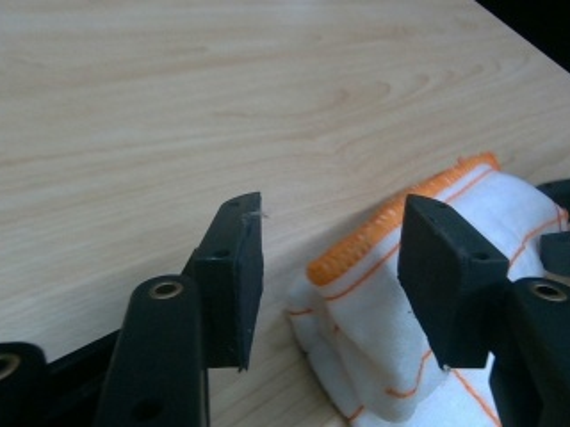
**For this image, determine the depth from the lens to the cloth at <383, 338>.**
Around 4.6 inches.

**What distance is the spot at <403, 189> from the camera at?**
Somewhere near 8.5 inches.

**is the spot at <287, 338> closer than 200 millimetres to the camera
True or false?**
True.

